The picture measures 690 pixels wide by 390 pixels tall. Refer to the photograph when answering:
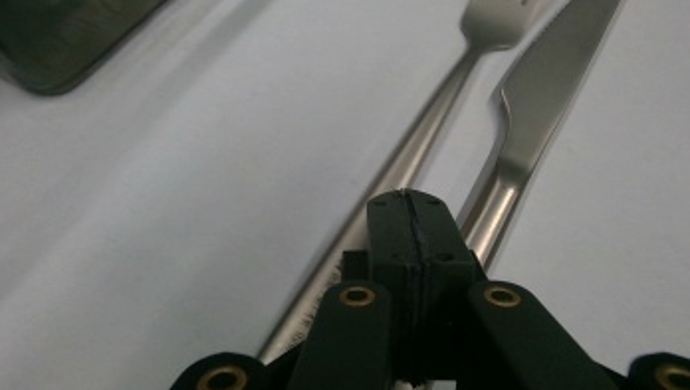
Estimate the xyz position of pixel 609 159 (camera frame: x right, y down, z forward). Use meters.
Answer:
(0.084, -0.011, 0.132)

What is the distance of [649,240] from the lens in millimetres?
119

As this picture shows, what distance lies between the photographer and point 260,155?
12.9cm

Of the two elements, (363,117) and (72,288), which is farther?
(363,117)

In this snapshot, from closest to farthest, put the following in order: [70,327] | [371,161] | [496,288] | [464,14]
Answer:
[496,288], [70,327], [371,161], [464,14]

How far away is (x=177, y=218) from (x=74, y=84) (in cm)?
5.9

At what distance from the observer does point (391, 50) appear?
15.0cm

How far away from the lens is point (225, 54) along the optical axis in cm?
14.7

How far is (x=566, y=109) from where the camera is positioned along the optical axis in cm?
13.9

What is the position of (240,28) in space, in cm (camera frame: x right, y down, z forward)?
(-3.6, -5.8, 15.3)

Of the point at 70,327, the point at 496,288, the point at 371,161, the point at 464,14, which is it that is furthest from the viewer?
the point at 464,14

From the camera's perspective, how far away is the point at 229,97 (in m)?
0.139

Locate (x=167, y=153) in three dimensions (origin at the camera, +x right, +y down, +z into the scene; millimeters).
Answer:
(-52, -12, 129)

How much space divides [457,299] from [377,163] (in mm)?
62

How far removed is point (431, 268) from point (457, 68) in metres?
0.093

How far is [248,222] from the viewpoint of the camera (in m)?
0.119

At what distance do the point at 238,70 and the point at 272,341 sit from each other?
0.088 metres

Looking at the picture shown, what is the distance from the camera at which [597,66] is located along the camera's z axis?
15.0cm

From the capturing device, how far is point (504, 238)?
0.389ft

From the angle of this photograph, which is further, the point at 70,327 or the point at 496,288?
the point at 70,327

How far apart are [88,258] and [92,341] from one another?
2.2 centimetres

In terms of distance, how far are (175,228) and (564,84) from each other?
5.12 inches

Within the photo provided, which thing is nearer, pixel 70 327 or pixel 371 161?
pixel 70 327
